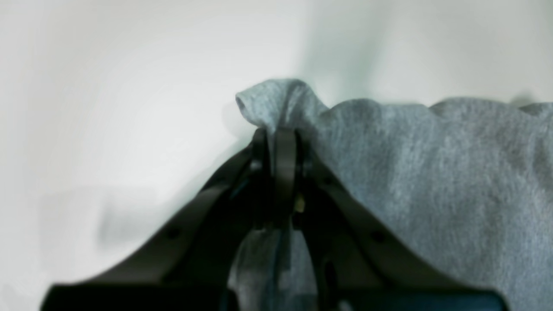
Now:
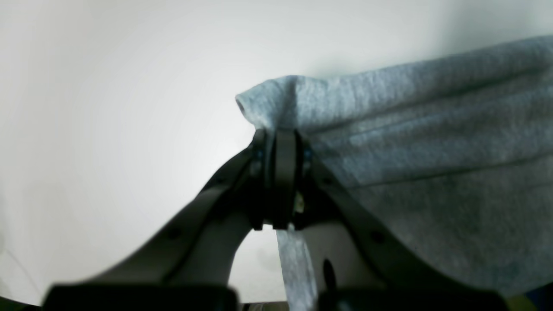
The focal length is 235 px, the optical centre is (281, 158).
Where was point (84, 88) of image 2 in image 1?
out of view
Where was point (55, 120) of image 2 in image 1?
out of view
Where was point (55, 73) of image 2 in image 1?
out of view
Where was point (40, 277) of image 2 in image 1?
out of view
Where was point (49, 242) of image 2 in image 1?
out of view
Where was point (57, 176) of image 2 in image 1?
out of view
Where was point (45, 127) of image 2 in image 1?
out of view
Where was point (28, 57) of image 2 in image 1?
out of view
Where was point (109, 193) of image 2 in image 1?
out of view
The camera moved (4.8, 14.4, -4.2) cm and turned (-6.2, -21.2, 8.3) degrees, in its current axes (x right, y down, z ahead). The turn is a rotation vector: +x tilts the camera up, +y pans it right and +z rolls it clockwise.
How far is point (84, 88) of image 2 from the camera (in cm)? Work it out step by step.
Same point in image 1: out of view, so can't triangulate
Depth by eye ≈ 24.2 cm
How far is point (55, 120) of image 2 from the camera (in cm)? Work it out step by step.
Same point in image 1: out of view, so can't triangulate
Depth by eye ≈ 25.5 cm
